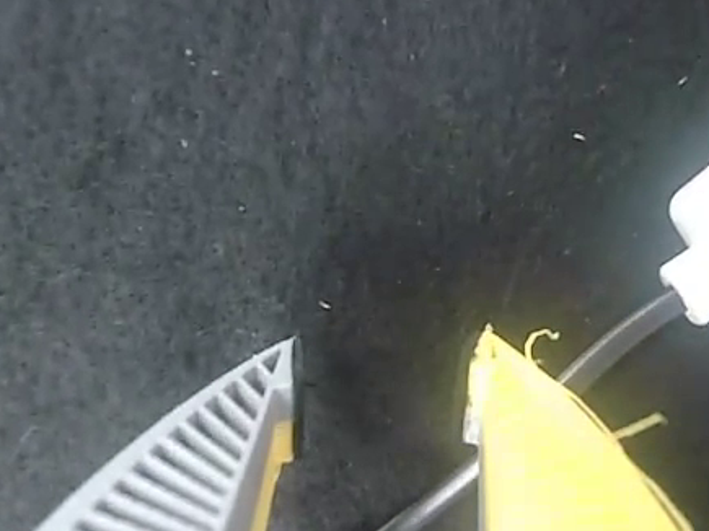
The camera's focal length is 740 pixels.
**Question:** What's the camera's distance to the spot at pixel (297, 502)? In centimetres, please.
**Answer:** about 13.5 centimetres

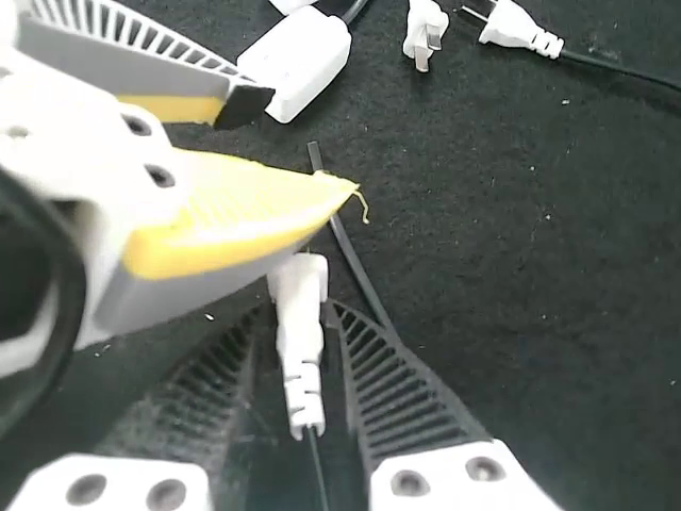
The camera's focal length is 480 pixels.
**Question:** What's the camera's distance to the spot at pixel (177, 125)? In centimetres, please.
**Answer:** about 21.8 centimetres

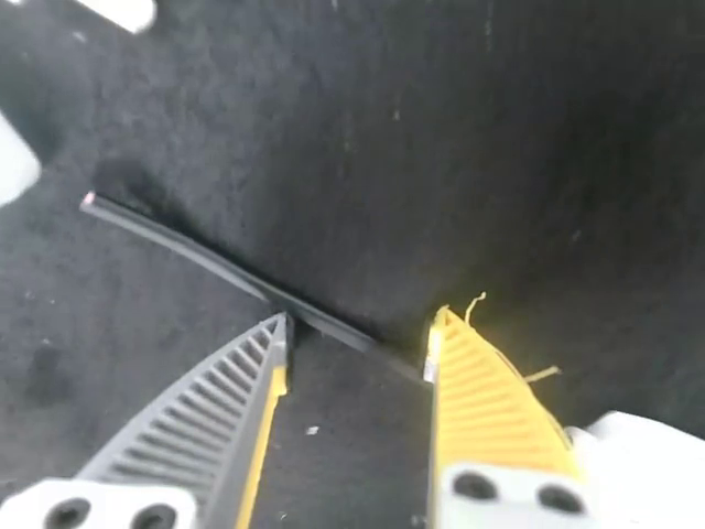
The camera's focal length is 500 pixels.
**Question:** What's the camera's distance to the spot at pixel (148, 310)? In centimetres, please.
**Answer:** about 12.7 centimetres

